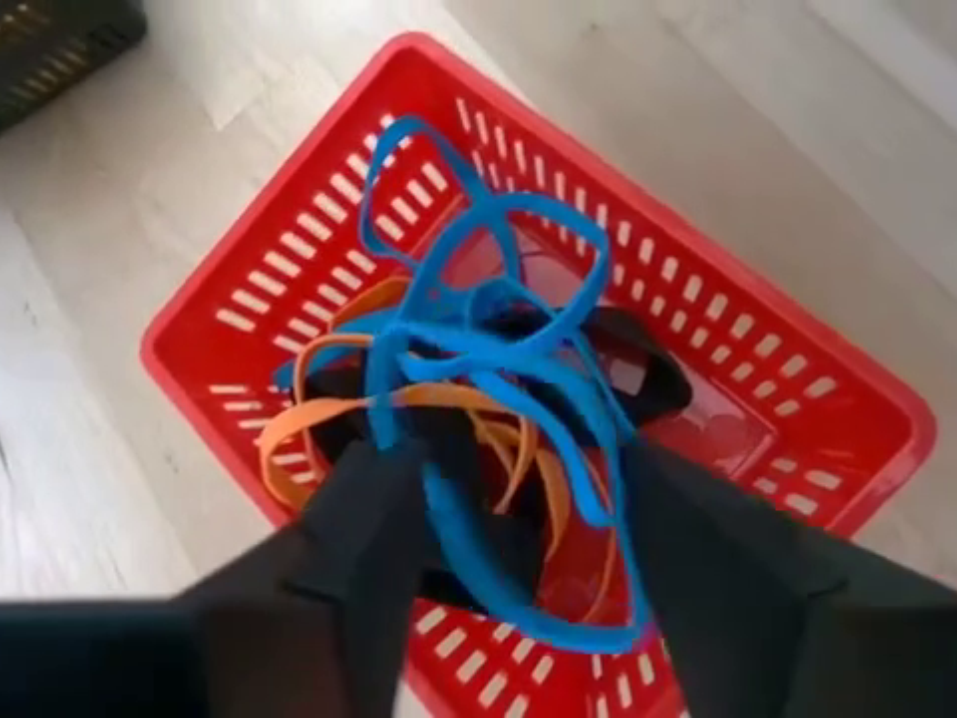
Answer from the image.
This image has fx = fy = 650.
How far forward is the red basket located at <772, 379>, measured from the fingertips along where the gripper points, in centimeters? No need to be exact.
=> 5 cm.
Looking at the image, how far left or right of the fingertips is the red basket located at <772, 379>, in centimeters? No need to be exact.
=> Right: 6 cm.
